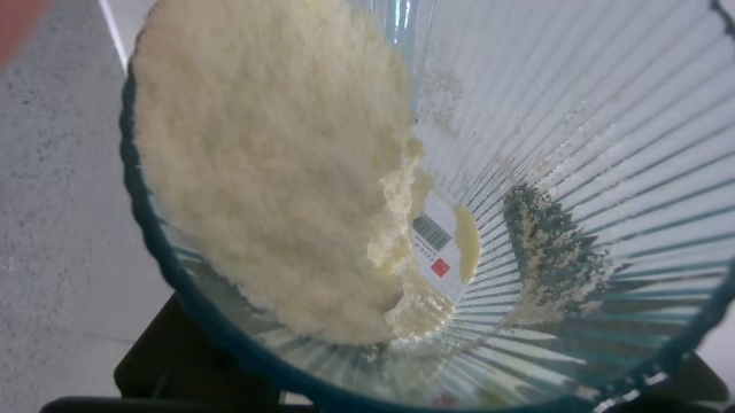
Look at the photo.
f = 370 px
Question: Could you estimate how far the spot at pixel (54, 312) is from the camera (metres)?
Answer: 0.290

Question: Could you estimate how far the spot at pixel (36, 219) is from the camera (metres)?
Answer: 0.228

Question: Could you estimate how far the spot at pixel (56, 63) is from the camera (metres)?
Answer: 0.202

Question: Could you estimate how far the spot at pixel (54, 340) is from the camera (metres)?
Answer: 0.305

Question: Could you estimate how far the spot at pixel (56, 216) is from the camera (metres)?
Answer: 0.250

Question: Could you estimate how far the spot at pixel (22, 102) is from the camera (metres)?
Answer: 0.186

